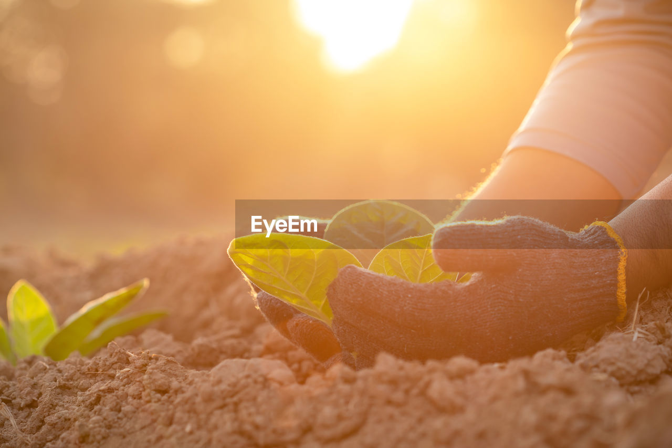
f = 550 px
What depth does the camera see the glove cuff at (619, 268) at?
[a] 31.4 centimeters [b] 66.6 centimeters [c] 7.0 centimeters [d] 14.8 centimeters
a
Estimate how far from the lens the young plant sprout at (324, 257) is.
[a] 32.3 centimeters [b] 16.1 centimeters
a
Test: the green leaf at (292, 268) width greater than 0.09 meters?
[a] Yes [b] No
b
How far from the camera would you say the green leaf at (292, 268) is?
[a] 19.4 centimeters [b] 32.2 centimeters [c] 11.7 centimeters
b
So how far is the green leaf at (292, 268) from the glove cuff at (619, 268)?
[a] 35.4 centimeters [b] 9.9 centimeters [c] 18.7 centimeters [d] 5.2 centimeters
c
